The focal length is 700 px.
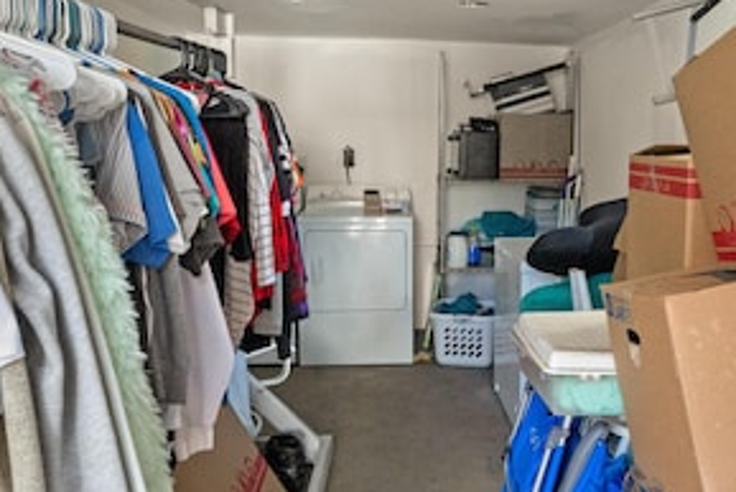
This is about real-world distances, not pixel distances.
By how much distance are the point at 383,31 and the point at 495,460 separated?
2.63 meters

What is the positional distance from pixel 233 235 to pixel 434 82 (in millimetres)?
3247

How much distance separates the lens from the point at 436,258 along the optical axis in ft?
15.8

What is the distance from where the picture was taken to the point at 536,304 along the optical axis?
2.73 metres

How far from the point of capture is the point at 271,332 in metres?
2.18

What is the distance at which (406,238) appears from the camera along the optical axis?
419 cm

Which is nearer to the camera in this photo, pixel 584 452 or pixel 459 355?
pixel 584 452

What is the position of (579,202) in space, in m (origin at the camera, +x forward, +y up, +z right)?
(4.00, 0.26, 1.26)

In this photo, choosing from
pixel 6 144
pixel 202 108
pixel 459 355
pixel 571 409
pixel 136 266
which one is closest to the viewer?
pixel 6 144

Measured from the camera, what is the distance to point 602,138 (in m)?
3.74

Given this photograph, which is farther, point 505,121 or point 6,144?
point 505,121

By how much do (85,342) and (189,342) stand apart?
1.67ft

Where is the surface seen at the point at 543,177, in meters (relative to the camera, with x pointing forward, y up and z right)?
(4.28, 0.43, 1.11)

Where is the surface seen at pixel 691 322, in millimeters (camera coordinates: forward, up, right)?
(1175, -135, 575)

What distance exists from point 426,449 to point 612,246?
4.11 feet

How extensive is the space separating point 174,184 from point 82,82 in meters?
0.26

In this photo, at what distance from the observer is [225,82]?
243cm

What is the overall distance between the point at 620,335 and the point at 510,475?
1198 millimetres

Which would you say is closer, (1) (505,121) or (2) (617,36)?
(2) (617,36)

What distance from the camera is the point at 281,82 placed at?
481cm

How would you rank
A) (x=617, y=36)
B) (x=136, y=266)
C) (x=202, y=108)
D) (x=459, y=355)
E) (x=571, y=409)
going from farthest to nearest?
(x=459, y=355)
(x=617, y=36)
(x=202, y=108)
(x=571, y=409)
(x=136, y=266)

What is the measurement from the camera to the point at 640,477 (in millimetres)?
1502

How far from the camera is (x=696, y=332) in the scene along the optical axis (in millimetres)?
1173
